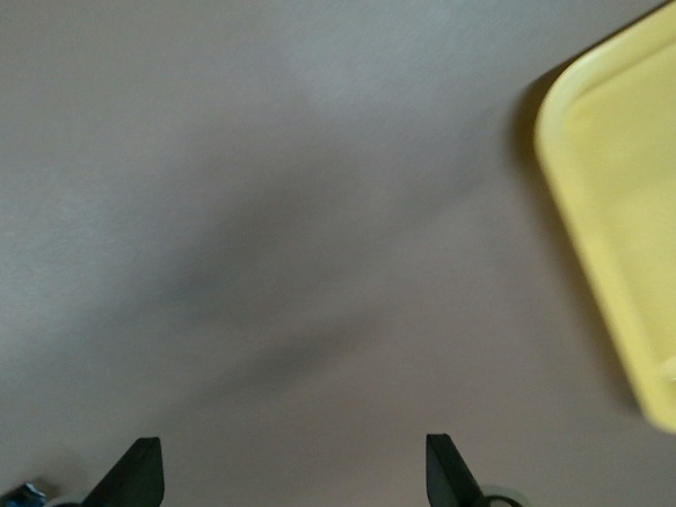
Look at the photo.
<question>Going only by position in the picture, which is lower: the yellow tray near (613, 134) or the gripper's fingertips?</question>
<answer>the gripper's fingertips</answer>
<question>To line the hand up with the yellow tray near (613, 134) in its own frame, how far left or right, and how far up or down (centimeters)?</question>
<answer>18.0 cm to the right, then 13.3 cm up</answer>
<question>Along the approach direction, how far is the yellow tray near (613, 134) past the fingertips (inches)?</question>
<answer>approximately 4.3 in</answer>
